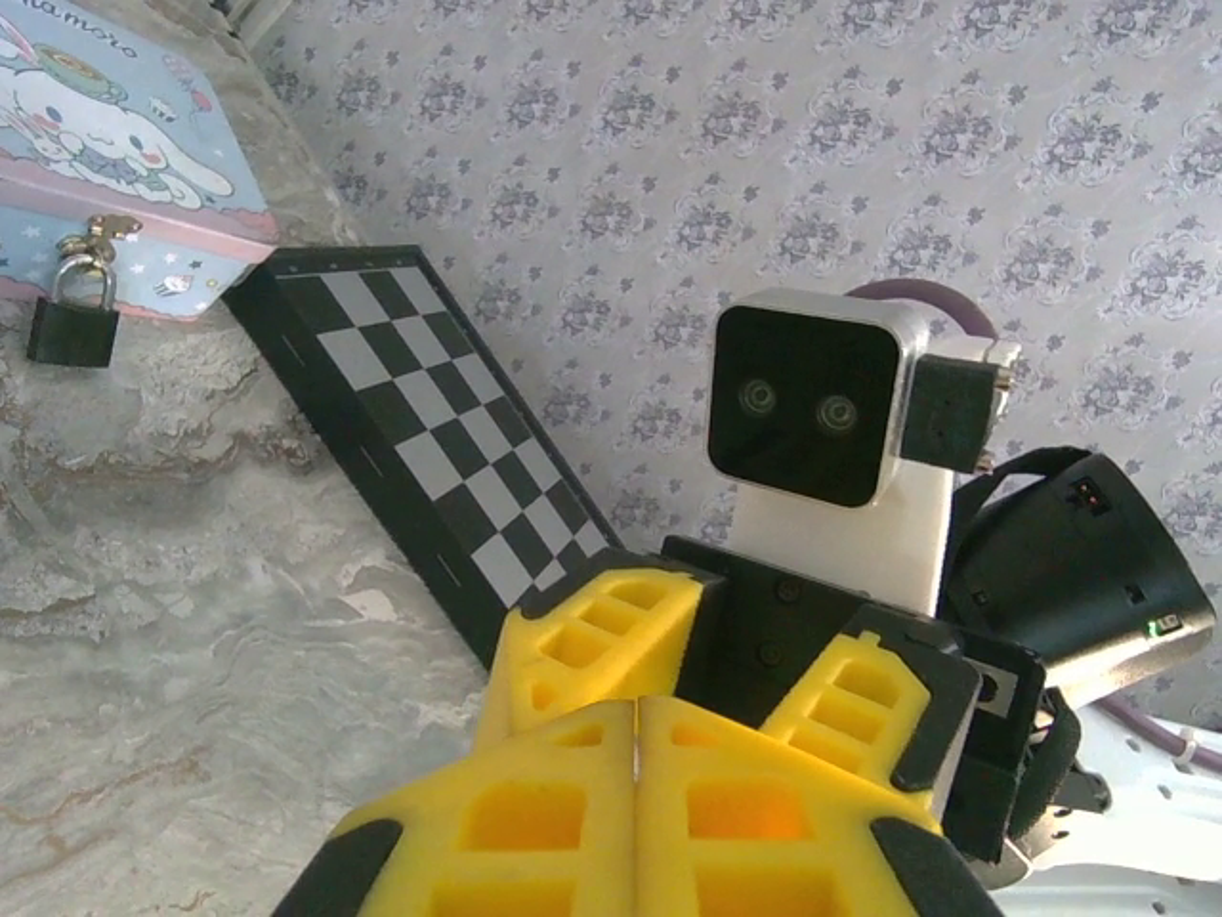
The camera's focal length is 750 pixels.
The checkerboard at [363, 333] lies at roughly 479 millimeters from the camera.
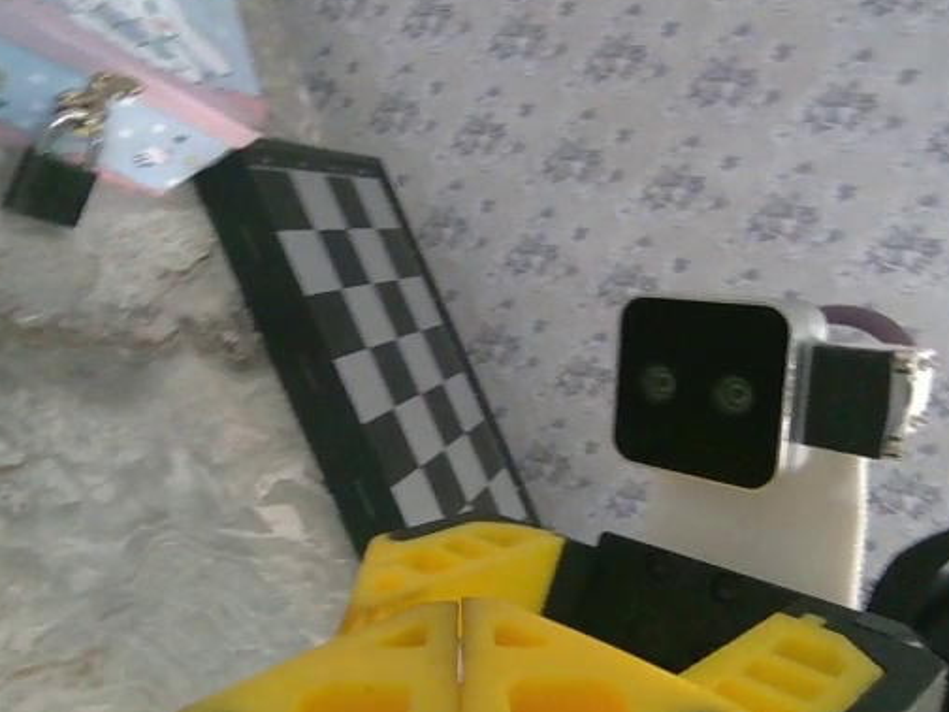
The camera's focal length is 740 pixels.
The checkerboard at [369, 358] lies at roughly 451 millimeters from the camera.
